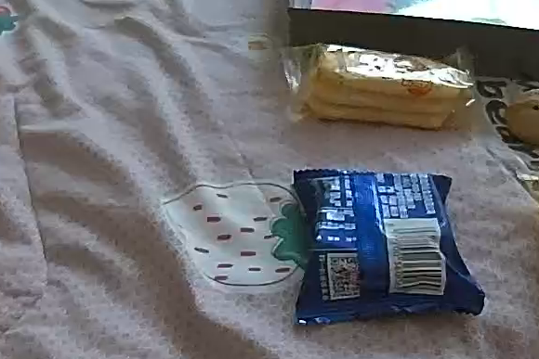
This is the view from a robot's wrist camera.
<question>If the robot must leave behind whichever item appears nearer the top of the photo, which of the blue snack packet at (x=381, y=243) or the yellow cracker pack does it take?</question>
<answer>The blue snack packet</answer>
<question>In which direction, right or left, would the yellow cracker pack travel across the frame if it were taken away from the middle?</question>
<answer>Right</answer>
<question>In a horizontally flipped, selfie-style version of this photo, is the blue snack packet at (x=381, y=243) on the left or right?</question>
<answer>Left</answer>
